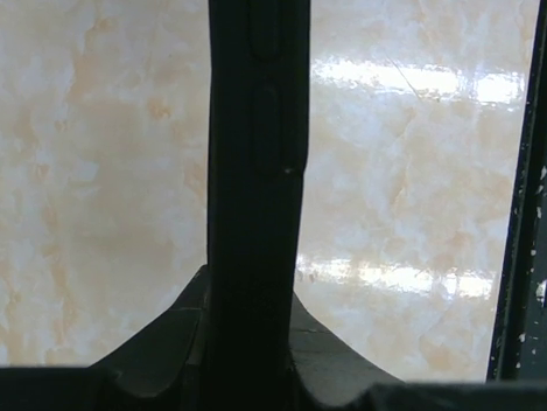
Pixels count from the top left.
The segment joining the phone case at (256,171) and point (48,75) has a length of 26.7 centimeters.
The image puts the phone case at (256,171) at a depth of 6.8 centimeters.
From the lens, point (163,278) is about 28.7 centimeters away.
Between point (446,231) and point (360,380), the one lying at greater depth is point (446,231).
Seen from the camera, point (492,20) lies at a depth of 29.9 centimeters.
